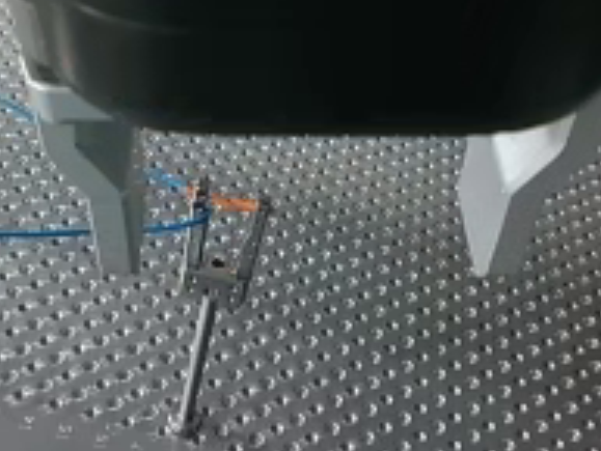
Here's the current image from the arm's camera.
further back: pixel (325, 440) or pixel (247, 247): Pixel (325, 440).
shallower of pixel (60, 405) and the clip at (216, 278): The clip at (216, 278).
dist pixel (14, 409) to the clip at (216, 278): 15.0 cm.
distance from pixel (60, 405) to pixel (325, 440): 14.6 cm.
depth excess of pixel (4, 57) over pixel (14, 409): 23.9 cm.
